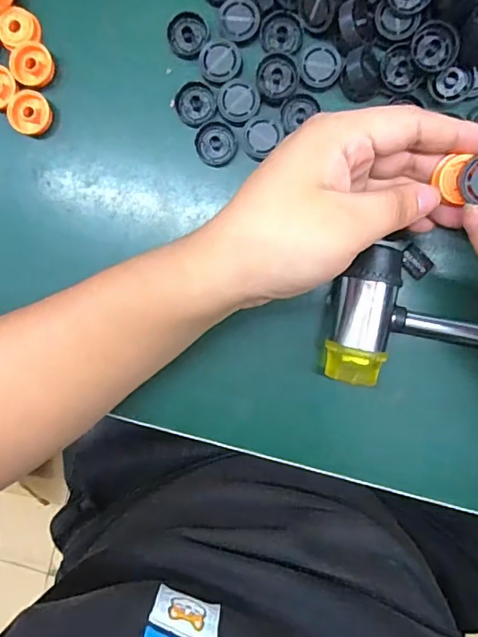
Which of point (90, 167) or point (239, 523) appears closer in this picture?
point (90, 167)

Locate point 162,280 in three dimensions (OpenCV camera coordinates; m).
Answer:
(-0.036, -0.018, 0.235)

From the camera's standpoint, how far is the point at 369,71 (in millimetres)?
285

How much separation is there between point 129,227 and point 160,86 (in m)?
0.089

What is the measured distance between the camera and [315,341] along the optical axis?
0.318m

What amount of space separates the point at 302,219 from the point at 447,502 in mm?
215

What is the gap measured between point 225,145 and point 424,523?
0.367 metres

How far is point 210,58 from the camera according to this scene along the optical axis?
0.987 ft

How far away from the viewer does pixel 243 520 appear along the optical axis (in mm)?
359

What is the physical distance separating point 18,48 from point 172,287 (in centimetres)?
19.7

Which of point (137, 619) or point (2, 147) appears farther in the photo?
point (2, 147)

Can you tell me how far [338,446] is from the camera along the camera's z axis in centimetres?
32.4

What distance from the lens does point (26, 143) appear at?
31.9 centimetres

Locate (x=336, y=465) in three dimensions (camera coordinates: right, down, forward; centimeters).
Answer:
(6.2, 9.3, 32.5)

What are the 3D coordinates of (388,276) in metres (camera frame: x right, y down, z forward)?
(0.084, -0.023, 0.284)

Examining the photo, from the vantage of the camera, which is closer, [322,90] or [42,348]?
[42,348]

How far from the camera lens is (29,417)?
26.4cm

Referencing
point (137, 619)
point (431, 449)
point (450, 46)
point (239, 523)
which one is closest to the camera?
point (137, 619)

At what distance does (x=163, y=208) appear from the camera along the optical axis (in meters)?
0.318

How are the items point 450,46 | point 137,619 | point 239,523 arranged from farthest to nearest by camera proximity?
point 239,523 > point 450,46 > point 137,619

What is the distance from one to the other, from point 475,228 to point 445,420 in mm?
136

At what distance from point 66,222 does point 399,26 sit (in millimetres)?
232

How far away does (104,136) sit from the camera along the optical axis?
12.48 inches
